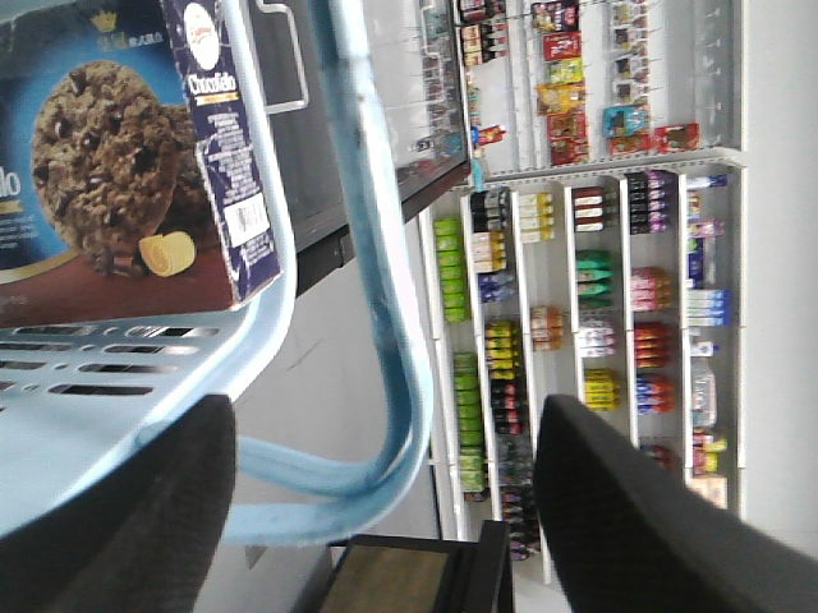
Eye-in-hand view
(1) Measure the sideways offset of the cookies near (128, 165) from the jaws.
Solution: 99 millimeters left.
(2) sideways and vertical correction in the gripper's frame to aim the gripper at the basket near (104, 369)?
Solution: 126 millimeters left, then 69 millimeters down.
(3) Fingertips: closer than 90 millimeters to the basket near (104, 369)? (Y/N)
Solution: N.
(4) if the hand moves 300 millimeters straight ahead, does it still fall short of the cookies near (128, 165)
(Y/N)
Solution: N.
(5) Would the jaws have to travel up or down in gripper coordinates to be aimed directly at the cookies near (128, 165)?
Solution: Up.
